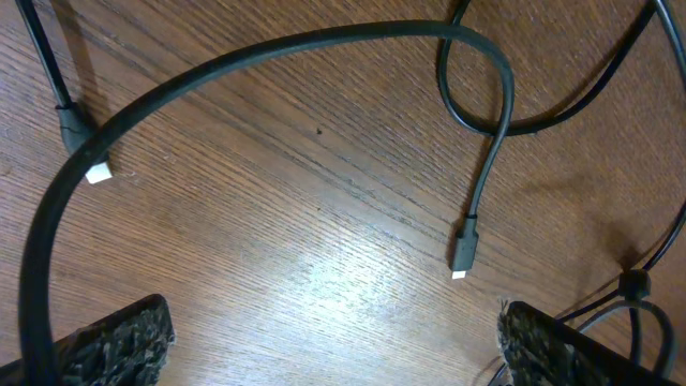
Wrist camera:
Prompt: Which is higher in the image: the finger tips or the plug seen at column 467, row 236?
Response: The plug seen at column 467, row 236

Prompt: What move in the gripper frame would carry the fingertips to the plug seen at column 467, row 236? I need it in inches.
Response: Right by 2.6 inches, down by 1.1 inches, forward by 3.2 inches

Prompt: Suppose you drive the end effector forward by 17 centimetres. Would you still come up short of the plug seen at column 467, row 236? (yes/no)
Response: No

